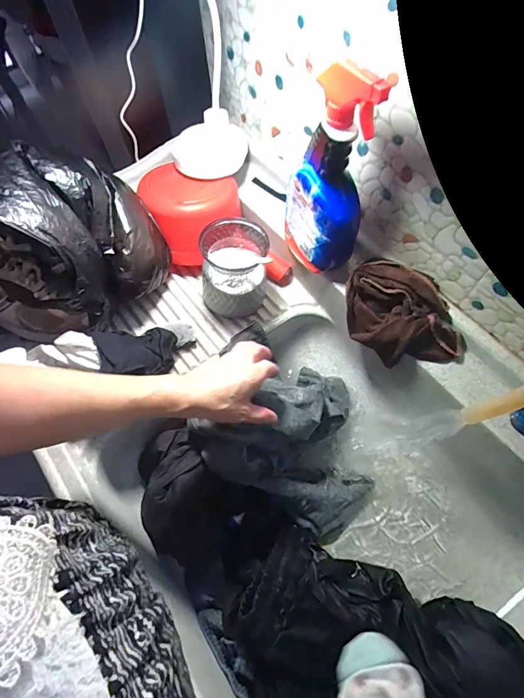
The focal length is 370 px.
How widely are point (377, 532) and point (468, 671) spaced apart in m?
0.22

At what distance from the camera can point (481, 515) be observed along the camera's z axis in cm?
58.2

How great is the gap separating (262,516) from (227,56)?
28.20 inches

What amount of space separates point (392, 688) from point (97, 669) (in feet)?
0.96

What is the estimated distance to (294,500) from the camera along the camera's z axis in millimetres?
565

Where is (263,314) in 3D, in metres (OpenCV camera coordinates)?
(0.003, -0.059, 0.634)

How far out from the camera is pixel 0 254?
510 mm

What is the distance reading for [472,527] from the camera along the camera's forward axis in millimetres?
581

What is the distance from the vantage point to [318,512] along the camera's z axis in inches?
23.03

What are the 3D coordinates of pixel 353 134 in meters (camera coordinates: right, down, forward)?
(0.103, -0.241, 0.419)

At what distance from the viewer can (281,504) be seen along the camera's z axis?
1.840 ft

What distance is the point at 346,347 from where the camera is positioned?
674mm

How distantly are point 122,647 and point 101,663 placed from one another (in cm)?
2.9

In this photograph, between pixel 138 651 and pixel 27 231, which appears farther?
pixel 27 231

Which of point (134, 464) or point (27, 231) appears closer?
point (27, 231)

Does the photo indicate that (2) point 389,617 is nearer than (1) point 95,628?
No

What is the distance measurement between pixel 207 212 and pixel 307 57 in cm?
23.8

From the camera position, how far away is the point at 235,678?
44.7 cm

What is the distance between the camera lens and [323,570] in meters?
0.54

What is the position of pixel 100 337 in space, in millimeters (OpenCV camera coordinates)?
(-213, -15, 493)

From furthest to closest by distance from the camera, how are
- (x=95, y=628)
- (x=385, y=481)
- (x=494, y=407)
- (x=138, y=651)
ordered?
1. (x=385, y=481)
2. (x=494, y=407)
3. (x=138, y=651)
4. (x=95, y=628)

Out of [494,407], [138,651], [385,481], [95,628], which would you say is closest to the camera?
[95,628]

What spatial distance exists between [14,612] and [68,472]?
0.33 meters
